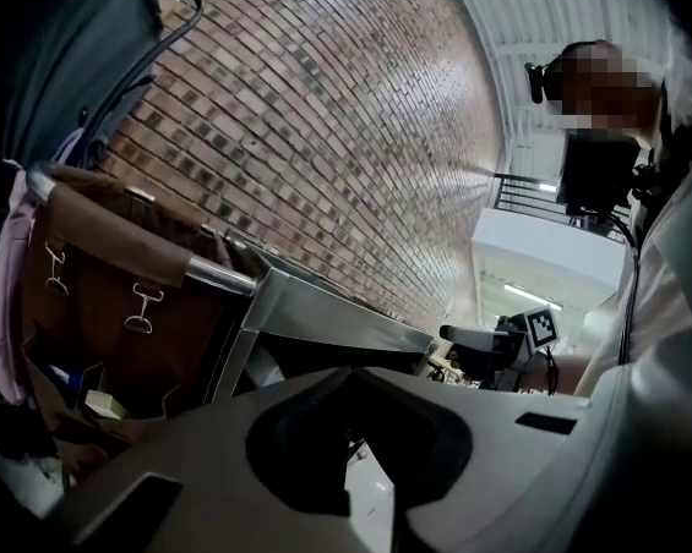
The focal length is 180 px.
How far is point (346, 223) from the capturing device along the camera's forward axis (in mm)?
866

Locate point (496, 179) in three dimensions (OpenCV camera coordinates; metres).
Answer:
(2.828, -1.841, 2.628)

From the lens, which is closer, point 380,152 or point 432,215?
point 380,152

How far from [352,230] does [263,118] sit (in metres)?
0.609

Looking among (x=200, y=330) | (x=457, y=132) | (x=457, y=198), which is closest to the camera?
(x=200, y=330)

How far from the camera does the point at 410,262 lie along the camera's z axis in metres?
1.395

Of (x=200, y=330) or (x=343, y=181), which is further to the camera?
(x=343, y=181)

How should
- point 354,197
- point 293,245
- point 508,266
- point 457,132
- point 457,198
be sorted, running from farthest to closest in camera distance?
point 508,266, point 457,198, point 457,132, point 354,197, point 293,245

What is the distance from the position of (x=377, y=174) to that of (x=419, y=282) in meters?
1.075

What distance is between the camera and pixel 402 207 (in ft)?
3.591

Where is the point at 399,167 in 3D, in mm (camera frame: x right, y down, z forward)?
(312, -645, 961)

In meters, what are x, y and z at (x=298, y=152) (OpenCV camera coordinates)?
(-0.183, -0.467, 0.607)

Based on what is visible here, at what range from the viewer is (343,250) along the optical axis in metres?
0.913

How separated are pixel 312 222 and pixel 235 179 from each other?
339 millimetres

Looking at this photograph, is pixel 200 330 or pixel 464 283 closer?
pixel 200 330

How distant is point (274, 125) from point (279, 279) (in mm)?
644

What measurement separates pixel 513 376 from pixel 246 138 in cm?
88.5

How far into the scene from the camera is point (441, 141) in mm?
1147

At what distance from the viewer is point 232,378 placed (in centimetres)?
19.5

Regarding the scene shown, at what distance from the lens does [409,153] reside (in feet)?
3.199

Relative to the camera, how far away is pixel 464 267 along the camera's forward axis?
101.51 inches

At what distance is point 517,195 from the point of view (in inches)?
91.71

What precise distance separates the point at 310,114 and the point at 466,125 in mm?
1799
